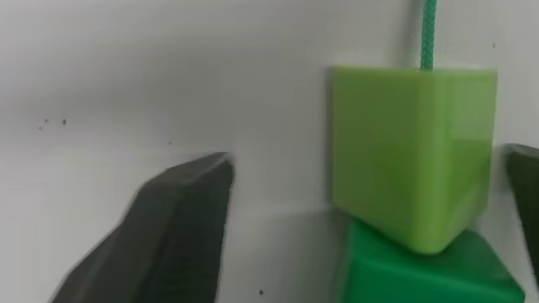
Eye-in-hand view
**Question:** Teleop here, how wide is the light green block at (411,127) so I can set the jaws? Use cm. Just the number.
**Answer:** 3.1

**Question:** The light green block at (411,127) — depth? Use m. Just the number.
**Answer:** 0.080

